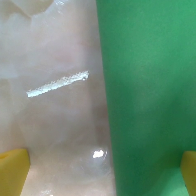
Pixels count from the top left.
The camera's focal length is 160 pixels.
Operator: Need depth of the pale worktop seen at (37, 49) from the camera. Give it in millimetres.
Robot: 81 millimetres
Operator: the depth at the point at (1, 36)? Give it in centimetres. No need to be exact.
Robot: 8 centimetres
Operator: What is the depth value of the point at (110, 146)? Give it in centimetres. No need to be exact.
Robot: 9 centimetres
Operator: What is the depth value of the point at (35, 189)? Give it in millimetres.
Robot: 102 millimetres
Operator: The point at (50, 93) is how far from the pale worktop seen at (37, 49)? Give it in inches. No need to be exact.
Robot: 1 inch
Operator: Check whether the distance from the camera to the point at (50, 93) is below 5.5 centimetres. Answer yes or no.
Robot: no
